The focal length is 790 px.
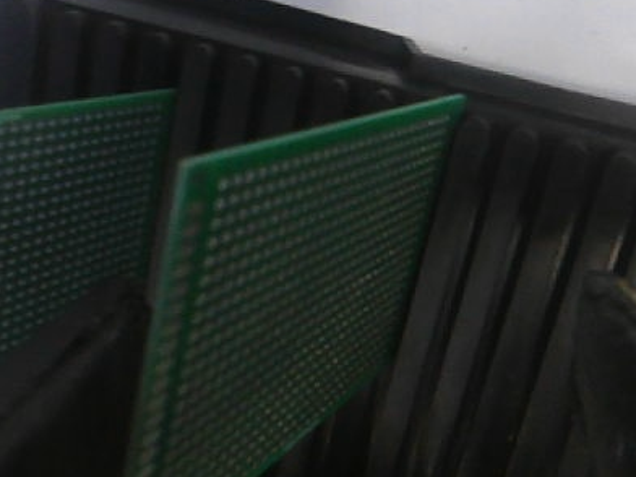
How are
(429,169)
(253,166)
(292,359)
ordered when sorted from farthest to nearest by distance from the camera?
(429,169), (292,359), (253,166)

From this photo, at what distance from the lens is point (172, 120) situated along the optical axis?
16.5 cm

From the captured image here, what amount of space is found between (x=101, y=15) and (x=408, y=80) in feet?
0.213

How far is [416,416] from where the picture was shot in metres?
0.174

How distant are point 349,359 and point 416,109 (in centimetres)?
4.9

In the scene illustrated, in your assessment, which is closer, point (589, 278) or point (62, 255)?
point (589, 278)

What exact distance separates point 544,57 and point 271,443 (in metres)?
0.104

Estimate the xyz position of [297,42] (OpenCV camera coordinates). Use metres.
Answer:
(-0.005, -0.042, 0.170)

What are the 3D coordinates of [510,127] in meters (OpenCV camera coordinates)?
(0.037, -0.021, 0.151)

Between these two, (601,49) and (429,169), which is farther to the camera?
(601,49)

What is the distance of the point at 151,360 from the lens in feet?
0.324

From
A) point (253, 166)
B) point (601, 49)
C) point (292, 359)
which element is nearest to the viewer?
point (253, 166)

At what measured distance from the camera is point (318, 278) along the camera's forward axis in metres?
0.128

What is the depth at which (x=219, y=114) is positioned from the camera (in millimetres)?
163

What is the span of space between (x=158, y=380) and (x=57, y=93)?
9.2cm

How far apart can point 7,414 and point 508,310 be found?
0.347 feet

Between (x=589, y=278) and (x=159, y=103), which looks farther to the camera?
(x=159, y=103)

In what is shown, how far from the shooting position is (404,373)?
17.1cm

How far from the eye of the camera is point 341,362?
149mm

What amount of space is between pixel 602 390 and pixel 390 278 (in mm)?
54

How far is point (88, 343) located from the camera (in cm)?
9.6

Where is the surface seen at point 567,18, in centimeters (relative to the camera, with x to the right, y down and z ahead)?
(5.7, -5.0, 17.5)

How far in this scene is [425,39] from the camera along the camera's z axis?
183 millimetres
